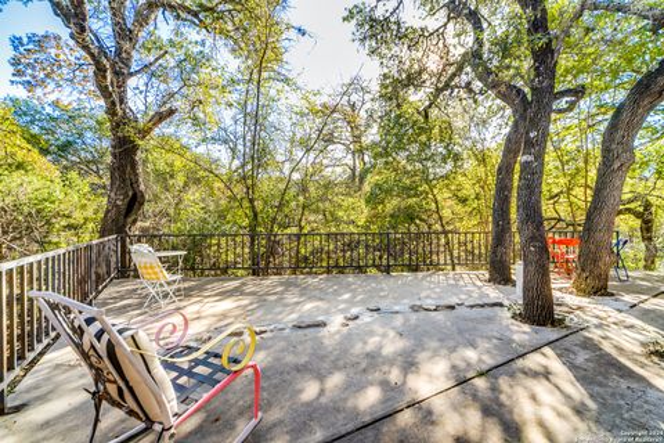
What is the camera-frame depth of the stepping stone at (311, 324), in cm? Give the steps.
Opposite edges: (291, 326), (327, 323)
Actual size across the line of sight ≈ 39.6 cm
Size in pixels = √((327 − 291)² + (326 − 323)²) = 36 px
Focal length ≈ 290 px
Distance from the camera = focal length × actual size ÷ size in pixels = 290 × 39.6 ÷ 36 = 319.0 cm
